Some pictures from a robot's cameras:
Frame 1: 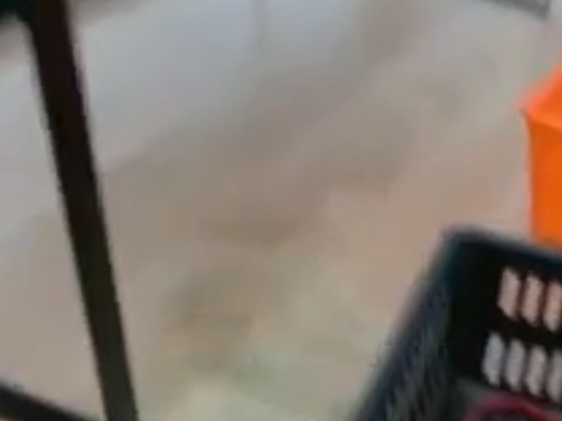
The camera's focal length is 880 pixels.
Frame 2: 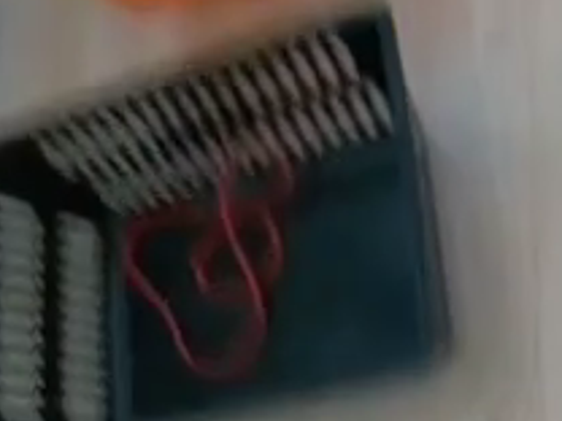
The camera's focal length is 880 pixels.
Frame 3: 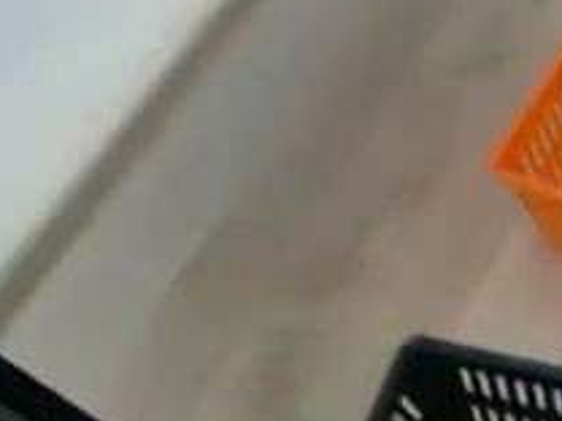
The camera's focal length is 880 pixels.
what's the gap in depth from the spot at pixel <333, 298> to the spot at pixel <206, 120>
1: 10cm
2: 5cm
1
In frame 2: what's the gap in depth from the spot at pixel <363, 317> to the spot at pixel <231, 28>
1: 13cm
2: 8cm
2
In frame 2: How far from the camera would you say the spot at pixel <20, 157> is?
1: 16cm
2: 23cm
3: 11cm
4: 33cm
4
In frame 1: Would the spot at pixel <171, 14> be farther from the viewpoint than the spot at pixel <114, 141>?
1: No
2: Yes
2
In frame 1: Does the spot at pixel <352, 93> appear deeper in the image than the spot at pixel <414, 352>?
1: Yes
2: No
1
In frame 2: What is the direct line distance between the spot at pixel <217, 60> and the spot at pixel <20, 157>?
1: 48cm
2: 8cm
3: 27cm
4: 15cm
2
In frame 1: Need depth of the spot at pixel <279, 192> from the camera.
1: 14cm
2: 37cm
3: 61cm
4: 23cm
2
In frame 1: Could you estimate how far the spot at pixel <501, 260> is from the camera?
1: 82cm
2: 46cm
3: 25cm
3
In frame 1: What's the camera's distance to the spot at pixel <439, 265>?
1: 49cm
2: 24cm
2
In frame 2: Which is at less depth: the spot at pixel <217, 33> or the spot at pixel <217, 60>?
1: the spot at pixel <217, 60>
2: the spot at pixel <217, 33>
1
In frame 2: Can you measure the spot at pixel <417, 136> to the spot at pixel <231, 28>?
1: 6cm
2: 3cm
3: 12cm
3
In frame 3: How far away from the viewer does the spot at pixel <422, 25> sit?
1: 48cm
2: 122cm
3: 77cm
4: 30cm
1
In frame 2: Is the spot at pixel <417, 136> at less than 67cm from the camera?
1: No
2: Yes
2
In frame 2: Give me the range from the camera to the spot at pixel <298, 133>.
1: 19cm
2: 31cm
2
